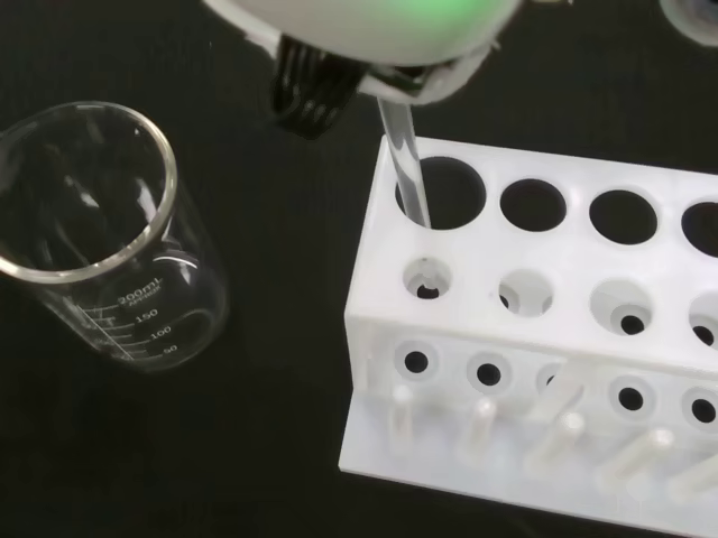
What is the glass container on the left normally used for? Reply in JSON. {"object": "beaker", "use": "holding, mixing and roughly measuring liquids"}
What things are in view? A glass beaker, a white test tube rack, a clear rod and part of a white gripper with a green glow are on or above a dark surface.
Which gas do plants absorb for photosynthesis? Plants absorb carbon dioxide for photosynthesis.
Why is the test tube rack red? The test tube rack isn't red; it's white.
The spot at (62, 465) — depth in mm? 280 millimetres.
